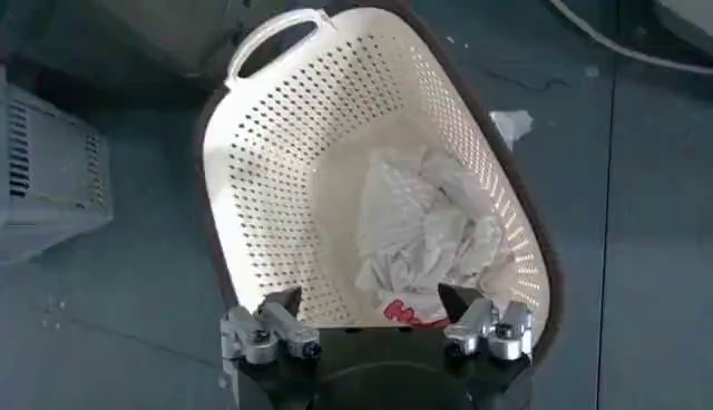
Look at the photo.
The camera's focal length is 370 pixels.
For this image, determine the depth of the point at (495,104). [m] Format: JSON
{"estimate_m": 0.493}
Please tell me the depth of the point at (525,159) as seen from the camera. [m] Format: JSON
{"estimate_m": 0.478}
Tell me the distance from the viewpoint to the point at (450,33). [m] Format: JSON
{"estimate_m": 0.517}
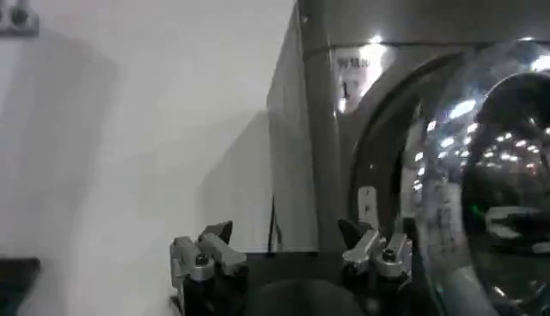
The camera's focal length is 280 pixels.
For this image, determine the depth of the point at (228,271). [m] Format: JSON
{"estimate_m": 0.127}
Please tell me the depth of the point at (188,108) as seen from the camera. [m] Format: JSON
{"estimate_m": 0.442}
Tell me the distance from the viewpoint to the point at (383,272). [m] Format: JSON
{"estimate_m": 0.132}
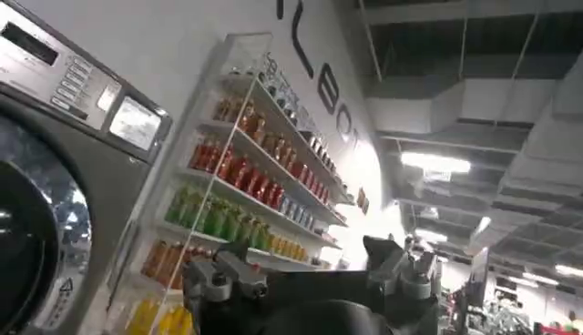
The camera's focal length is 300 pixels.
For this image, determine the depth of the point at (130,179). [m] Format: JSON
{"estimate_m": 0.582}
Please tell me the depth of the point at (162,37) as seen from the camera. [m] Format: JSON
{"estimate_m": 1.414}
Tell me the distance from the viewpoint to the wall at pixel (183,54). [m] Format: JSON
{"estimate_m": 1.528}
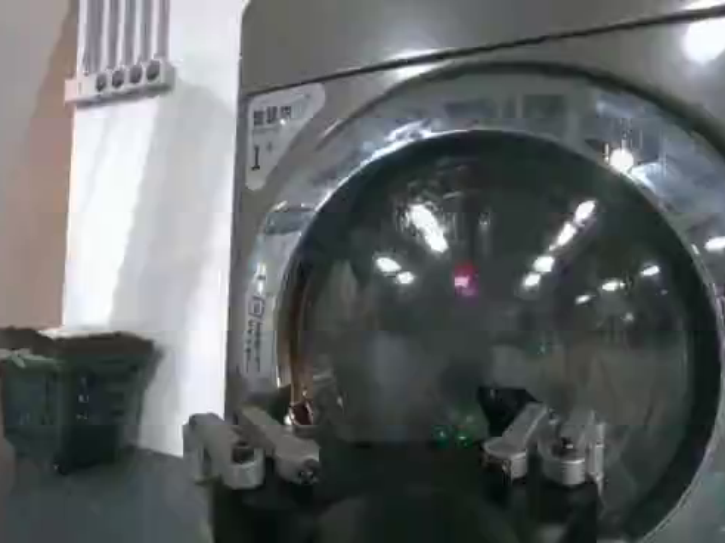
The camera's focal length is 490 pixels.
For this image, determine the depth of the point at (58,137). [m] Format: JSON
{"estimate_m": 1.921}
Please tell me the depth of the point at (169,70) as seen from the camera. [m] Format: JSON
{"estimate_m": 1.742}
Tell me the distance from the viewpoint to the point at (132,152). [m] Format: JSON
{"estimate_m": 1.796}
